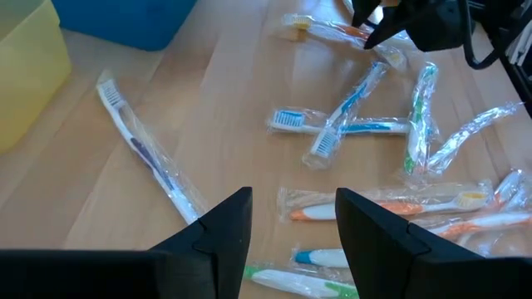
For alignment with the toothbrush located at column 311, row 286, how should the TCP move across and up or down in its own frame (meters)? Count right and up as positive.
[0.02, -0.09]
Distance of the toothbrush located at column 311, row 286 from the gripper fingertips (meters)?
0.11
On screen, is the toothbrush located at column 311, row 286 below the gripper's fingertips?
yes
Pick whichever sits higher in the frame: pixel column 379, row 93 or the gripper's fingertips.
pixel column 379, row 93
